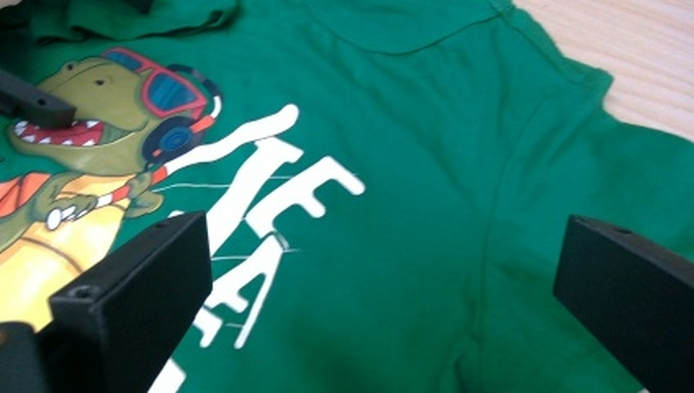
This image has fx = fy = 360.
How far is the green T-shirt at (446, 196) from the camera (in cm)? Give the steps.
Actual size ≈ 28.8 cm
Edge pixels: (25, 196), (684, 196)
Size in the image = 684 − 25 = 659 px
Distance from the camera = focal length × actual size / size in the image = 360 × 28.8 / 659 = 15.7 cm
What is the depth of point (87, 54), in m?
0.21
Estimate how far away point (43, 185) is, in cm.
16.5
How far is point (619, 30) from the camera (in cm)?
20.5
